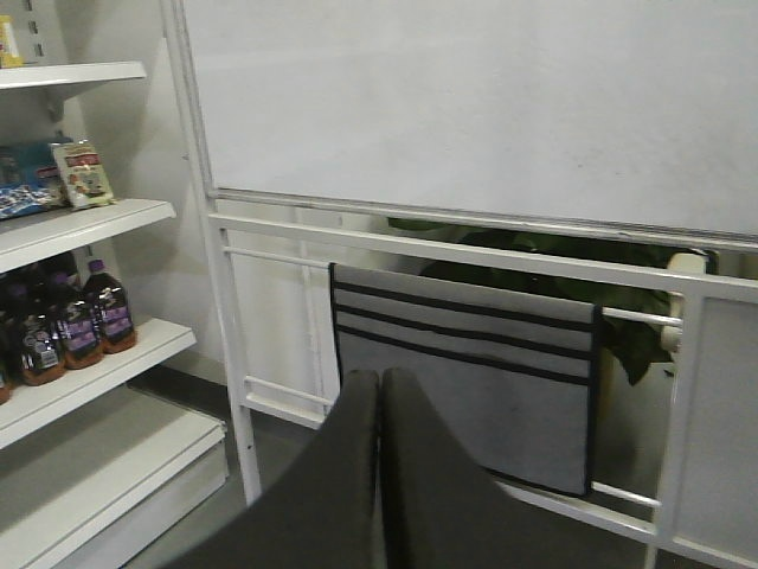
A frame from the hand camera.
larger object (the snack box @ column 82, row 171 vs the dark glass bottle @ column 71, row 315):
The dark glass bottle.
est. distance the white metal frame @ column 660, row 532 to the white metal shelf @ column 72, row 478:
119.5 cm.
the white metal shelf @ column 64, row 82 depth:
110.4 cm.
